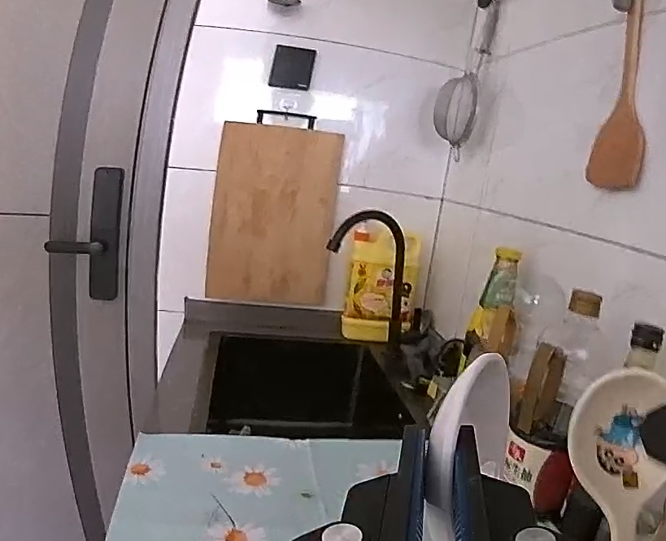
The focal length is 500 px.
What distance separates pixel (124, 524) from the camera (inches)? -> I'd estimate 16.5 in.
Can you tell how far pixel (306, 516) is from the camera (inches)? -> Around 18.7 in.
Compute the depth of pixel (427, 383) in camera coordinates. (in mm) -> 816 mm from the camera.
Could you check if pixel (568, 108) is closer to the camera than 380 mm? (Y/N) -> N
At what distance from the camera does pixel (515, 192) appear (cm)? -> Approximately 78.0 cm.
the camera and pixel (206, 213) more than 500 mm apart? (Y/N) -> Y
